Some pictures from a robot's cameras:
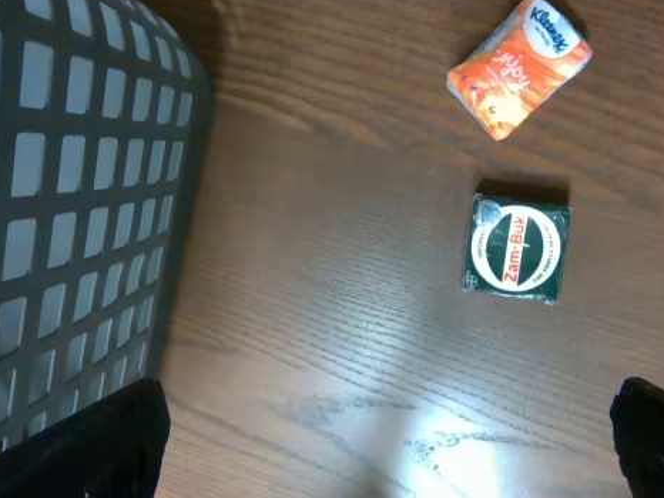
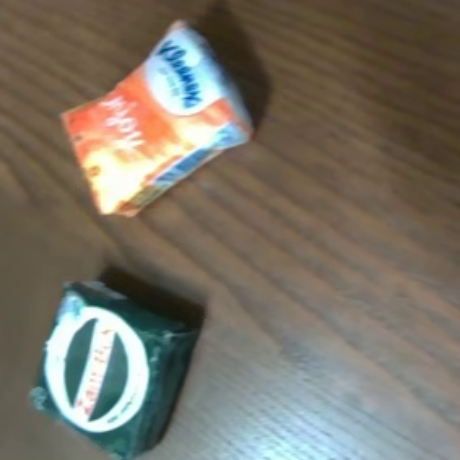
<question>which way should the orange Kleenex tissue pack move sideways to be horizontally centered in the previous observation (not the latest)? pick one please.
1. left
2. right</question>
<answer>1.</answer>
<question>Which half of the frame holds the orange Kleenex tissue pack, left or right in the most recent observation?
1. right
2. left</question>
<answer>2.</answer>
